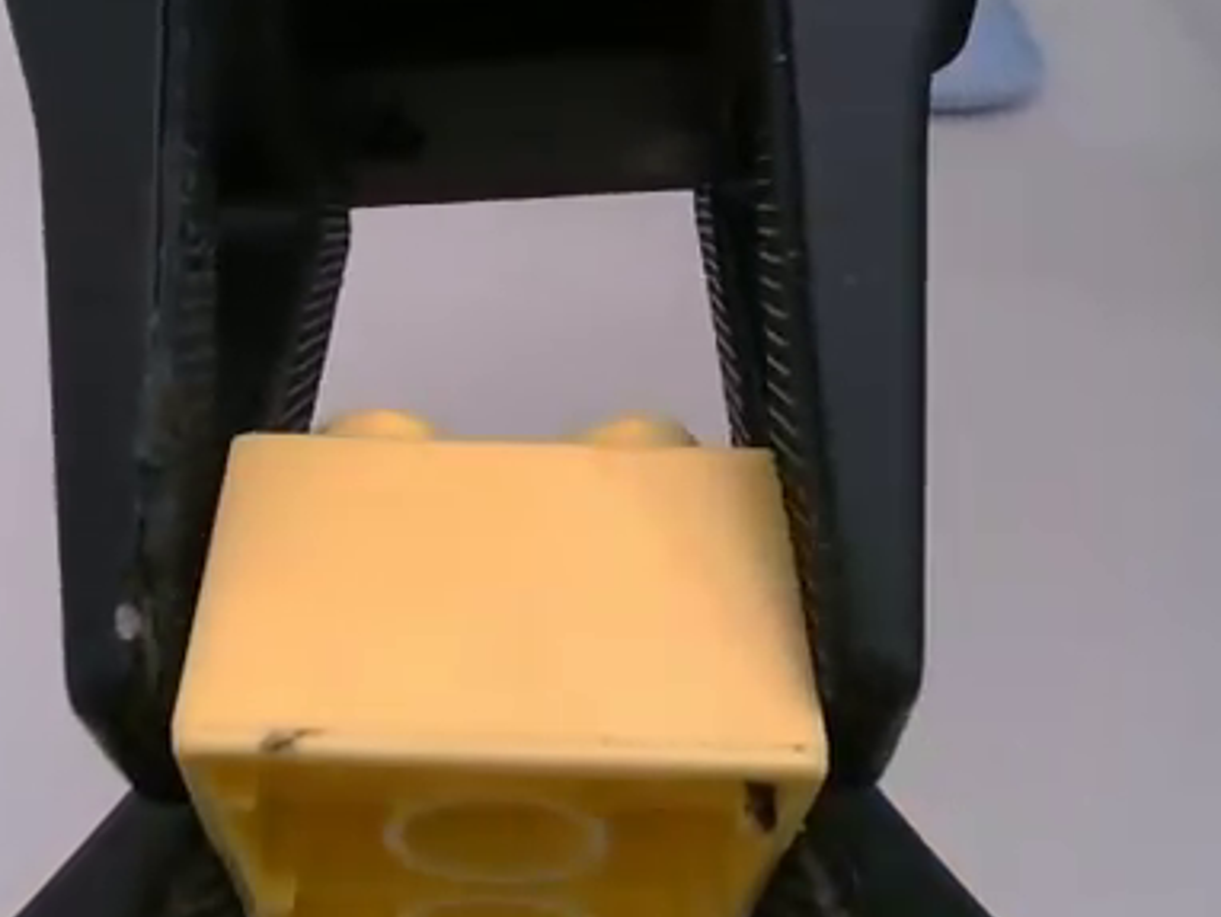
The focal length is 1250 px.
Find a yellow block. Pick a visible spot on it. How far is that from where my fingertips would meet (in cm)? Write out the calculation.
Where the fingertips would meet: at (494, 746), depth ≈ 9.5 cm
Yellow block: at (503, 602), depth ≈ 6.3 cm
Ahead = object depth − fingertip depth = 6.3 − 9.5 = -3.2 cm
Right of the fingertips ≈ 0.0 cm
Down from the fingertips ≈ -1.9 cm
Total distance = √(ahead² + right² + down²) = √((-3.2)² + 0.0² + (-1.9)²) = 3.7 cm
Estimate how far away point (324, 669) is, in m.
0.061
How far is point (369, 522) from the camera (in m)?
0.066
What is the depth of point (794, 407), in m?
0.067
